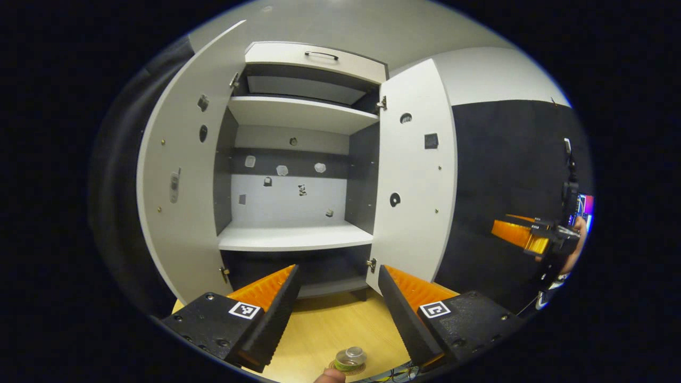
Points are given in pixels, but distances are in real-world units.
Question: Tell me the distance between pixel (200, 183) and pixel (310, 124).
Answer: 46.9 centimeters.

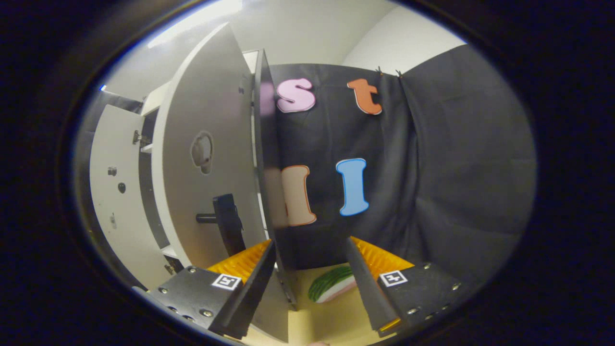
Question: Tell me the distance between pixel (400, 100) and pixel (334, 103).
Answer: 46.0 centimeters.

